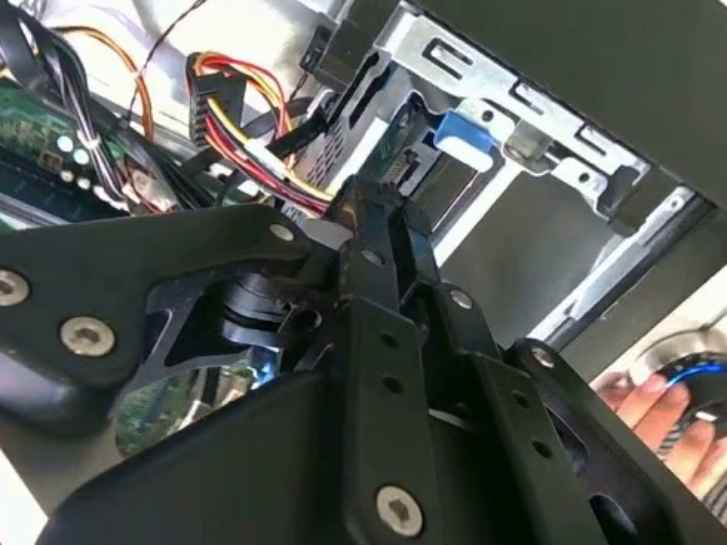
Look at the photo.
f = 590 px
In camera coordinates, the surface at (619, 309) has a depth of 18.1 cm.
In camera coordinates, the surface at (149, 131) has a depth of 27.8 cm.
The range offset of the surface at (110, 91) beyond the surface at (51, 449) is 23.7 cm.
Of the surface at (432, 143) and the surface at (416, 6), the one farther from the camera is the surface at (432, 143).
